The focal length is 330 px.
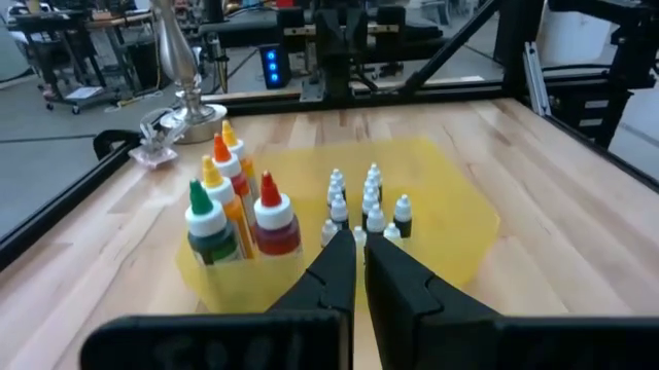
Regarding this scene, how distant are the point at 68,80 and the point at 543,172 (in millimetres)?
4538

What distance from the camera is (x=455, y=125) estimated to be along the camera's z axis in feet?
1.924

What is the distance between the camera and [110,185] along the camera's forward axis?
490mm

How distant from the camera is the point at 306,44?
516mm

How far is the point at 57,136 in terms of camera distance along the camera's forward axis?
10.109 feet

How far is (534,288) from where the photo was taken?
0.927 ft

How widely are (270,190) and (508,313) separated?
211 millimetres

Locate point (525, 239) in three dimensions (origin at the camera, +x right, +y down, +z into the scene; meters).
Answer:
(0.194, 0.052, 0.333)

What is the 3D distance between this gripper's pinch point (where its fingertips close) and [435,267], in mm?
180

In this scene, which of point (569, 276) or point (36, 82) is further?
point (36, 82)

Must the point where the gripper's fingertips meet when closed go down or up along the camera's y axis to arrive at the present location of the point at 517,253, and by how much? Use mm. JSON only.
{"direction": "down", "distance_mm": 43}

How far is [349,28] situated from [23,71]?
4.908 metres

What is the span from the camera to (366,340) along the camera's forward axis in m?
0.255

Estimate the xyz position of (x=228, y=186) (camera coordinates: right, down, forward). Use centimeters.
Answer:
(-8.6, -0.2, 27.5)

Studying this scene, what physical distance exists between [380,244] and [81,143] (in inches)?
144.79

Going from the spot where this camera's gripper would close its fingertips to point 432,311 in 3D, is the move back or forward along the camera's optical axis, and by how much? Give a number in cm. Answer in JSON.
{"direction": "back", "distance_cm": 5.0}

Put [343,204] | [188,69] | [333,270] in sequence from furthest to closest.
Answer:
1. [188,69]
2. [343,204]
3. [333,270]

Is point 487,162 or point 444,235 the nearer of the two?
point 444,235

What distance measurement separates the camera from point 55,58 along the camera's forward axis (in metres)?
3.303

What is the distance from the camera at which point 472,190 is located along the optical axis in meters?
0.295

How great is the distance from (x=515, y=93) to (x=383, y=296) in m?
0.741

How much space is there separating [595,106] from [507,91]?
0.616ft

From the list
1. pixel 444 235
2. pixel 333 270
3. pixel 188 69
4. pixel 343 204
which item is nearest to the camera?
pixel 333 270

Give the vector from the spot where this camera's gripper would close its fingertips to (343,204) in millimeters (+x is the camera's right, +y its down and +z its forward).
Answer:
(1, -4, 225)

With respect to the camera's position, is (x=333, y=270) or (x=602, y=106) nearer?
(x=333, y=270)

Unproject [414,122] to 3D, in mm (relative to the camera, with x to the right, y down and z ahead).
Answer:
(151, -121, 614)

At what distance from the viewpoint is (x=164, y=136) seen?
0.583 m
